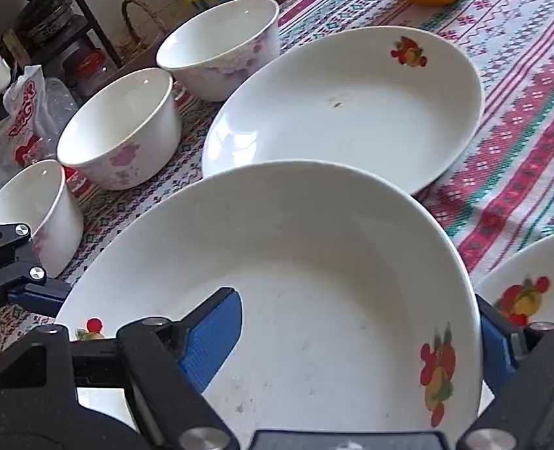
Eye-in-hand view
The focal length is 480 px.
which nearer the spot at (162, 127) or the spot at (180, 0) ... the spot at (162, 127)
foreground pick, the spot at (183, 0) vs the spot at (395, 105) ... the spot at (395, 105)
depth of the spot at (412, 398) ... 0.133 meters
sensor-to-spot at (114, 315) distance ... 0.192 meters
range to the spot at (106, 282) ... 0.194 meters
